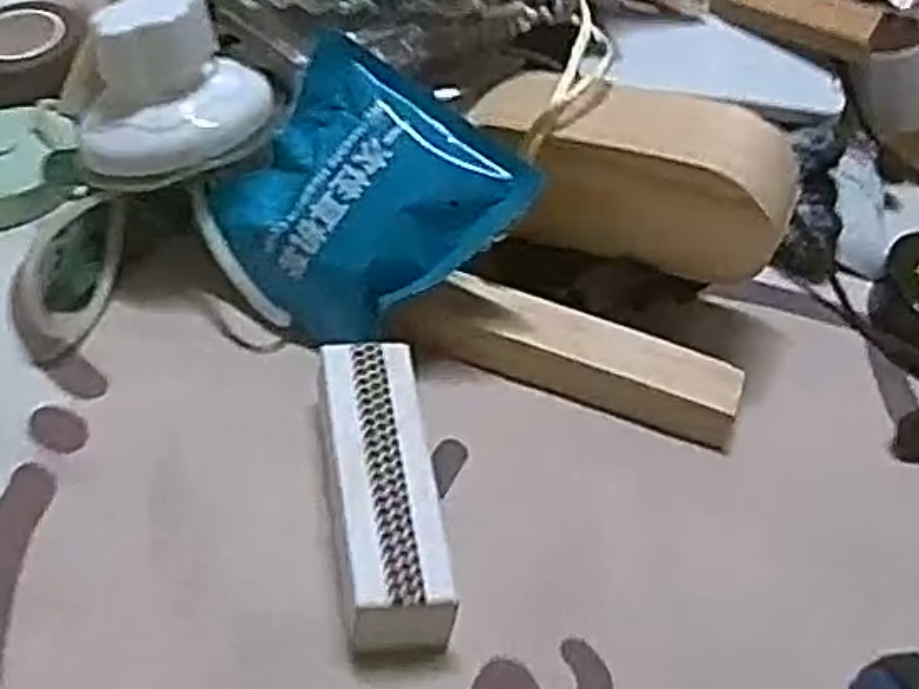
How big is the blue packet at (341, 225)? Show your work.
Actual span ≈ 6.0 cm
Opposite edges: (276, 307), (438, 103)
Span in the image = √((438 - 276)² + (307 - 103)²) = 260 px
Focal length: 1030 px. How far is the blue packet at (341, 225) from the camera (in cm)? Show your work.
Depth = focal length · actual span / span in the image = 1030 · 6.0 / 260 = 23.8 cm
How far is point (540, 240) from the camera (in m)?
0.260
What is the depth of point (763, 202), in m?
0.218
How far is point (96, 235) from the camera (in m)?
0.259
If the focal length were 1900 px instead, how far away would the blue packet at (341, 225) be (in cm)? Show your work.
Depth = focal length · actual span / span in the image = 1900 · 6.0 / 260 = 43.8 cm
